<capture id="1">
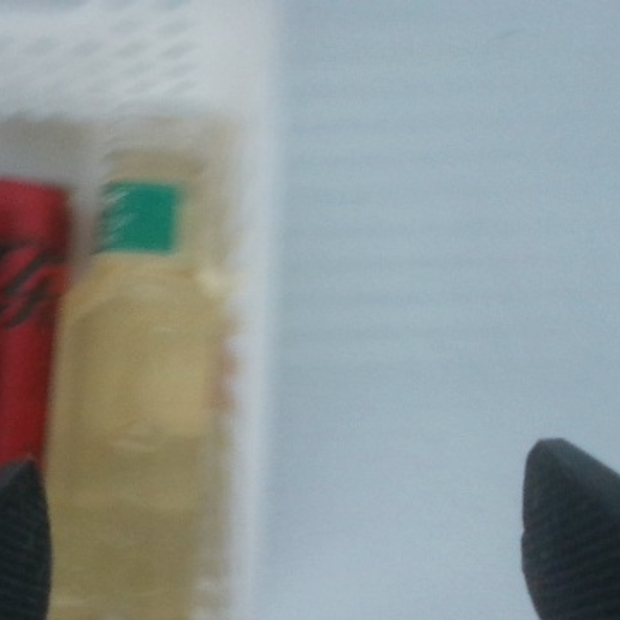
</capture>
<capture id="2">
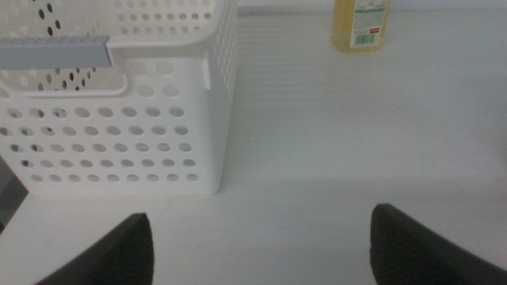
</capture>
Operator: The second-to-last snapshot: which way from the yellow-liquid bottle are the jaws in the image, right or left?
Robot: right
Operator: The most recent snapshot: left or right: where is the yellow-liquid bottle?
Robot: right
